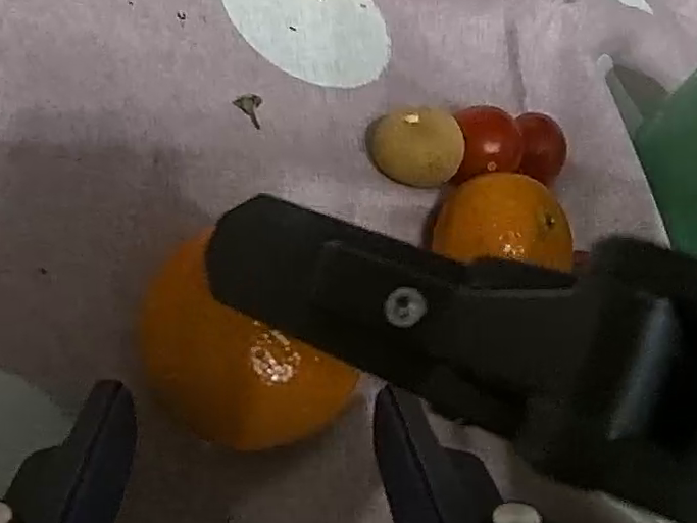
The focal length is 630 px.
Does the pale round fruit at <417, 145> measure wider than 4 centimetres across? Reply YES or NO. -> NO.
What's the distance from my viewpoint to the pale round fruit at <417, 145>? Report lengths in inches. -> Estimated at 6.9 inches.
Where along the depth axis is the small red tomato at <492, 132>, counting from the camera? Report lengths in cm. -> Close to 18.8 centimetres.
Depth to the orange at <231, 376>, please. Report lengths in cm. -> It's about 10.7 centimetres away.
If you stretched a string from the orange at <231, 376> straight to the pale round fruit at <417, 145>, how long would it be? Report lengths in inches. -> ~3.9 inches
